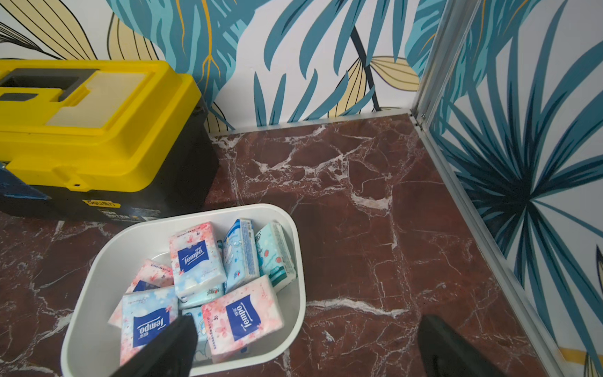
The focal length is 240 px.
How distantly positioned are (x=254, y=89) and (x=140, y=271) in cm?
34.4

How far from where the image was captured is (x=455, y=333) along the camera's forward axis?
77 mm

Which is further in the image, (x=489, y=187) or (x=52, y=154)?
(x=489, y=187)

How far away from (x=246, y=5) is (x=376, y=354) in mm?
489

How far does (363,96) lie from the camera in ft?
1.647

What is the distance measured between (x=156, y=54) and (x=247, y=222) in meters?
0.320

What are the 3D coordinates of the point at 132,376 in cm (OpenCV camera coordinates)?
(-4.6, 4.8, 6.4)

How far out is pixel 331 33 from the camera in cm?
41.3

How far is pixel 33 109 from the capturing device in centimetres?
26.7

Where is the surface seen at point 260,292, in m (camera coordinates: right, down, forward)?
(-0.044, 0.105, 0.254)

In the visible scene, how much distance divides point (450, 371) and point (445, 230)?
315mm

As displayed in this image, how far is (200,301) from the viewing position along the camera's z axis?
11.22 inches

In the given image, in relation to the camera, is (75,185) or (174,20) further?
(174,20)

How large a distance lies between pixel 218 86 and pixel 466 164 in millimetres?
482

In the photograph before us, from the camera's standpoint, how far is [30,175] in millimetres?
258

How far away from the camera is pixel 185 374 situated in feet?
0.290

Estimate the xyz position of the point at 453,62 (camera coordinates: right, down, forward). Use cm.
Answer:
(27.9, -21.5, 42.8)

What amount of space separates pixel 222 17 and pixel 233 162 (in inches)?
8.59

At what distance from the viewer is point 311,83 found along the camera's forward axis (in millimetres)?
471

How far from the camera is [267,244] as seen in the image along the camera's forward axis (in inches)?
11.77

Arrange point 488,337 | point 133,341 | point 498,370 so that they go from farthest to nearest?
point 488,337 > point 133,341 > point 498,370

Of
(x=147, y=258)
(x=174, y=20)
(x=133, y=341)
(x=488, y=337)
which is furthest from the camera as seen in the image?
(x=174, y=20)

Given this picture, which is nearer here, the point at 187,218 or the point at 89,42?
the point at 187,218
